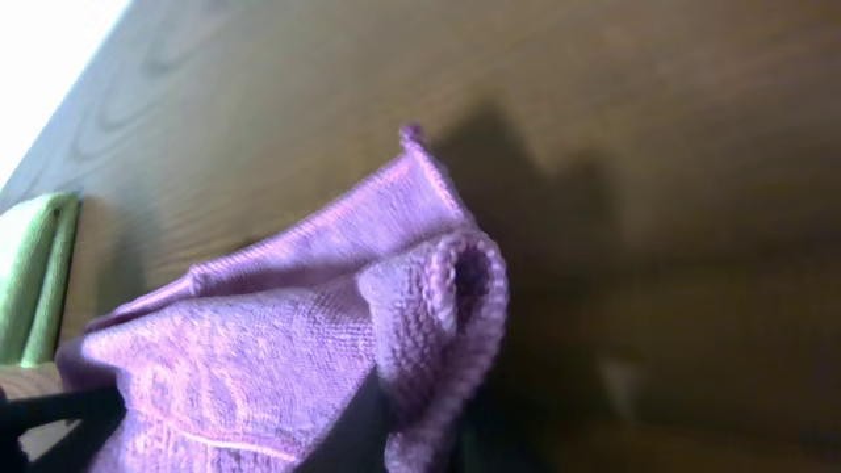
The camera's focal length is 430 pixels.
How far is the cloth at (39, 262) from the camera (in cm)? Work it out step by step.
Actual size ≈ 13.9 cm
Endpoints: (39, 197), (39, 363)
Apparent size = 363 - 197 = 166 px
Depth = focal length * actual size / apparent size = 430 * 13.9 / 166 = 36.0 cm
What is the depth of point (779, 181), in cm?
7.0
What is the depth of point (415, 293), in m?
0.084
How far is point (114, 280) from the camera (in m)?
0.284
